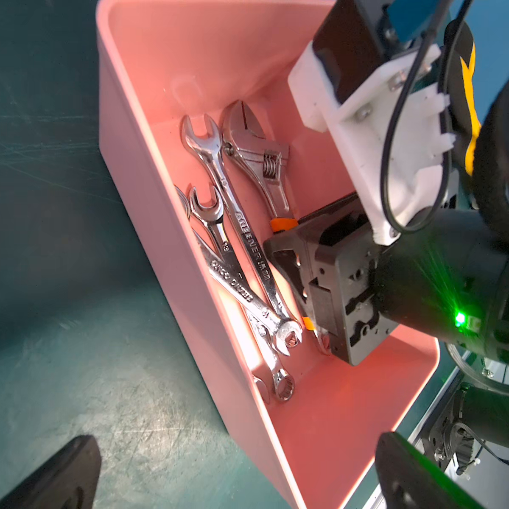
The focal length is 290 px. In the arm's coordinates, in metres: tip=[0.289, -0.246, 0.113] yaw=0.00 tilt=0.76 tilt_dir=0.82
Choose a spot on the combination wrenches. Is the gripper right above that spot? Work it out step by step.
Combination wrenches: pixel (251, 247)
Where the gripper would land: (155, 355)
Offset right in the image ≈ 0.070 m
Offset up in the image ≈ 0.067 m
Image right, in the arm's axes = (cos(yaw), sin(yaw)) = (cos(0.00), sin(0.00)) = (1.000, 0.000)
Image up, in the arm's axes = (-sin(yaw), cos(yaw)) = (0.000, 1.000)
Move = offset right × image right + offset up × image up = 0.070 × (1.000, 0.000) + 0.067 × (0.000, 1.000) = (0.070, 0.067) m
New position = tip + move = (0.289, -0.246) + (0.070, 0.067) = (0.359, -0.179) m
Distance to move = √(0.070² + 0.067²) = 0.097 m
Lined up (within 0.02 m)? 0.097 ≥ 0.02, so no
